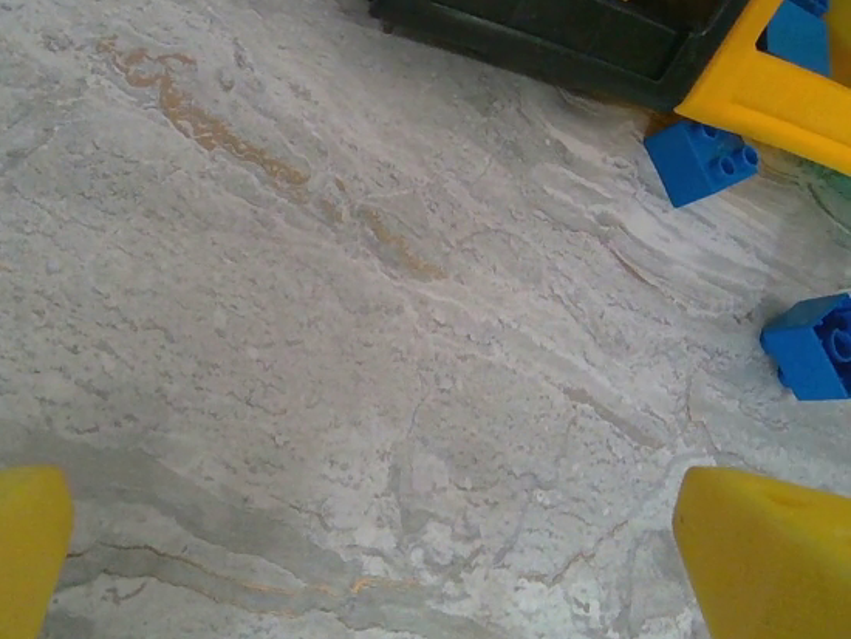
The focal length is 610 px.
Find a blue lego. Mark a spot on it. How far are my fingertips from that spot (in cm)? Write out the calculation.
Where the fingertips would meet: pixel (371, 501), depth ~ 9.3 cm
Blue lego: pixel (701, 160), depth ~ 23.3 cm
Ahead = object depth - fingertip depth = 23.3 - 9.3 = 14.0 cm
Right of the fingertips ~ 13.0 cm
Down from the fingertips ~ -7.9 cm
Distance = sqrt(ahead**2 + right**2 + down**2) = sqrt(14.0**2 + 13.0**2 + (-7.9)**2) = 20.7 cm
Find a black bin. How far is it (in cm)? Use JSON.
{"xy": [512, 13], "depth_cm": 19.0}
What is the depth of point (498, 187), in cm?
21.6
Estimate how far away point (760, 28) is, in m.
0.203
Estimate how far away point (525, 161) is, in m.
0.224
